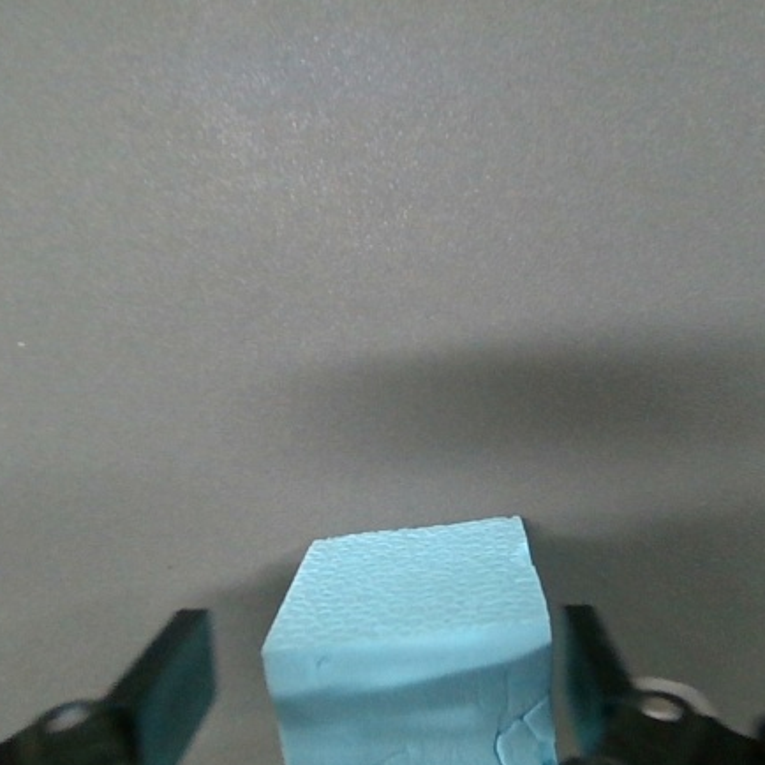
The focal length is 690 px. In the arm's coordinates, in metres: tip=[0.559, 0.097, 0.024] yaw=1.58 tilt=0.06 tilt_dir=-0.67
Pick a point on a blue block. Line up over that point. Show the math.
Blue block: at (411, 660)
Spot straight below the gripper: (389, 658)
Gap right in the picture ≈ 0.008 m
Gap up in the picture ≈ 0.017 m
Picture right, in the arm's axes = (cos(yaw), sin(yaw)) = (cos(1.58), sin(1.58)) = (-0.009, 1.000)
Picture up, in the arm's axes = (-sin(yaw), cos(yaw)) = (-1.000, -0.009)
Move = gap right × picture right + gap up × picture up = 0.008 × (-0.009, 1.000) + 0.017 × (-1.000, -0.009) = (-0.017, 0.008) m
Goal = tip + move = (0.559, 0.097) + (-0.017, 0.008) = (0.542, 0.105) m
Distance to move = √((-0.017)² + 0.008²) = 0.019 m
Lined up to begin with (within 0.02 m)? 0.019 < 0.02, so yes
